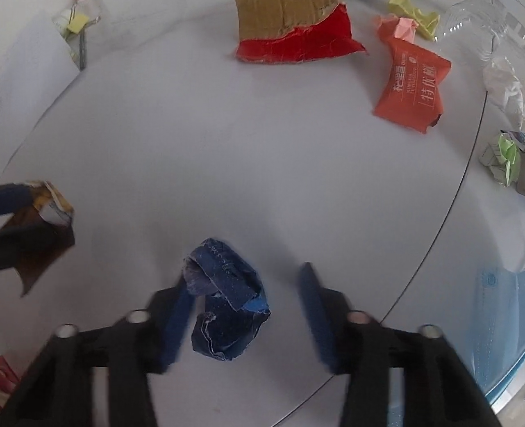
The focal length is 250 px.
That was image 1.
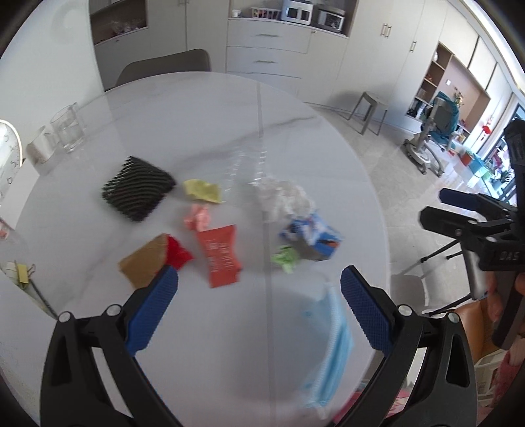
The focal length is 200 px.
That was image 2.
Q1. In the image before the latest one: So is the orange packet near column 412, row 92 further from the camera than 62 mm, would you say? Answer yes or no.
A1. yes

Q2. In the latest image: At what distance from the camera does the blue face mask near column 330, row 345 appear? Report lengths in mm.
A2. Roughly 196 mm.

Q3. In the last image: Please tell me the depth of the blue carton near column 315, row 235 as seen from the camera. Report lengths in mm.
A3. 278 mm, roughly.

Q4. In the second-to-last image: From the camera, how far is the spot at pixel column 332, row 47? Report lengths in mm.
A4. 132 mm, roughly.

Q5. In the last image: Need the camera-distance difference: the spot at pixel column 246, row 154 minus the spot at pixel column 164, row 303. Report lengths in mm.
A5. Approximately 323 mm.

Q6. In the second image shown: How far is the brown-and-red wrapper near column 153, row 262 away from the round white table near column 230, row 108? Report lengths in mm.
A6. My estimate is 463 mm.

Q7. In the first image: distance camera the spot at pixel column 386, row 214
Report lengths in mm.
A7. Roughly 130 mm.

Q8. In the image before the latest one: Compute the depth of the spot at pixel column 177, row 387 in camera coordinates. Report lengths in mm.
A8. I'd say 114 mm.

